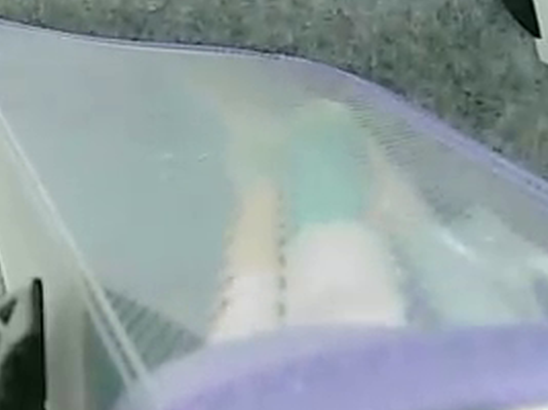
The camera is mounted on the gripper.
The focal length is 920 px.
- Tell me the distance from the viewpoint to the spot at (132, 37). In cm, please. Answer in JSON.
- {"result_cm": 28.4}
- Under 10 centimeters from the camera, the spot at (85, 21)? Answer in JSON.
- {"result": false}
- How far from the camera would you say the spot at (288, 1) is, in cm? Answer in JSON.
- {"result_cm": 30.3}
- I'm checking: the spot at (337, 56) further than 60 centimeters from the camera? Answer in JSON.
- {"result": false}
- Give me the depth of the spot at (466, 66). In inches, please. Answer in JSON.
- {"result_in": 12.7}
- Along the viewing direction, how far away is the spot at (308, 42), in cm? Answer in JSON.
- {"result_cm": 30.5}
